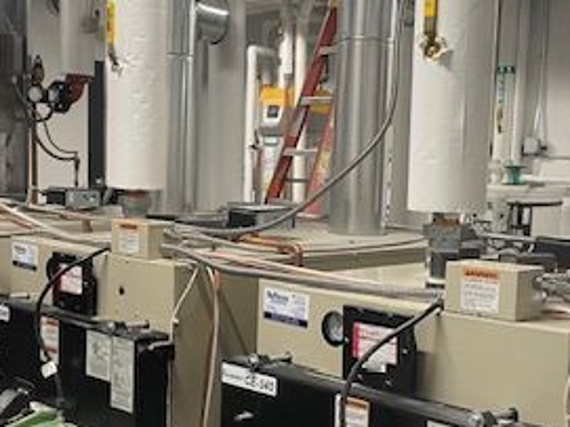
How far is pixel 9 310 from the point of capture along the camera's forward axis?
2.53 m

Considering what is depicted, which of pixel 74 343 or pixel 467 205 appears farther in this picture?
pixel 74 343

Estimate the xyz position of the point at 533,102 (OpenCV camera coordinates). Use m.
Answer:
(1.63, -0.73, 6.50)

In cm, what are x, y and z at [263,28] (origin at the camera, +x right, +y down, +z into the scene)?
(-17, -153, 843)

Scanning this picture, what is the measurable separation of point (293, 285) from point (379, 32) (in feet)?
4.15

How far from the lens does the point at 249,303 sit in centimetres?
222

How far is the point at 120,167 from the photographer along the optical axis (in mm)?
2475

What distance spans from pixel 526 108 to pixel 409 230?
3.47m

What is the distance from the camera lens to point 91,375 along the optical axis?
2238 millimetres

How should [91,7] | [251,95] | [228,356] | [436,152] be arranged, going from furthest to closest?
[251,95] → [91,7] → [228,356] → [436,152]

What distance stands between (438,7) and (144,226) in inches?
32.4

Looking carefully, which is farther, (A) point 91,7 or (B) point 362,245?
(A) point 91,7

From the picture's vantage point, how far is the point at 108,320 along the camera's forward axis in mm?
2271

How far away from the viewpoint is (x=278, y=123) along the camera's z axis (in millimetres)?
6735

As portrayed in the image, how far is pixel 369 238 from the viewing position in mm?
2896

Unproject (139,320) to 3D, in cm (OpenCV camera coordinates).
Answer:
(-32, 24, 222)

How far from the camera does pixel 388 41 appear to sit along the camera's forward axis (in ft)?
9.74

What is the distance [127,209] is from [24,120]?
2043 mm

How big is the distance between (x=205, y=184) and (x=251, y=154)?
3.47 metres

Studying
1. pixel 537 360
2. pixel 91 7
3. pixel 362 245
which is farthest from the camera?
pixel 91 7

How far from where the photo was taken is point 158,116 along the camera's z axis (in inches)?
96.7

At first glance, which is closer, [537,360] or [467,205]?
[537,360]

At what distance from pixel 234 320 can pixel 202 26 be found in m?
1.59
